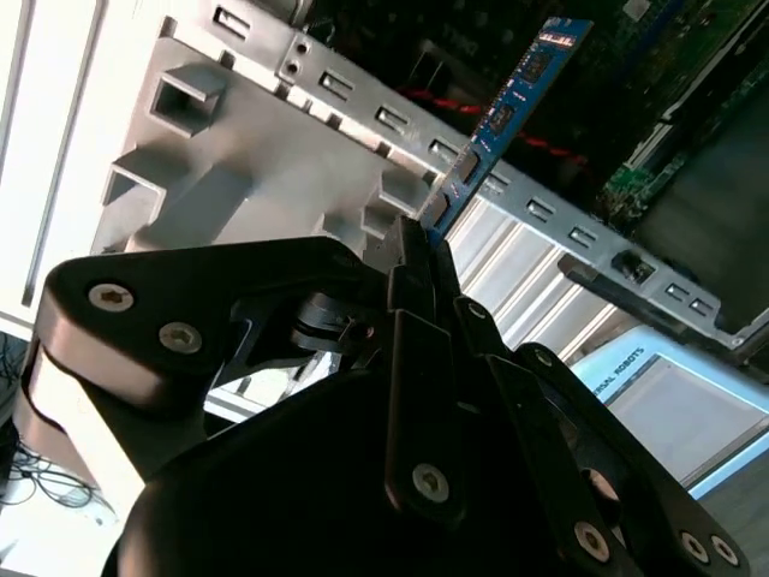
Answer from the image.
What's the actual width across the grey holder block near (188, 90)?
=> 39 millimeters.
How far does the grey holder block near (188, 90) lie from the point of view of this shot?
=> 277 millimeters.
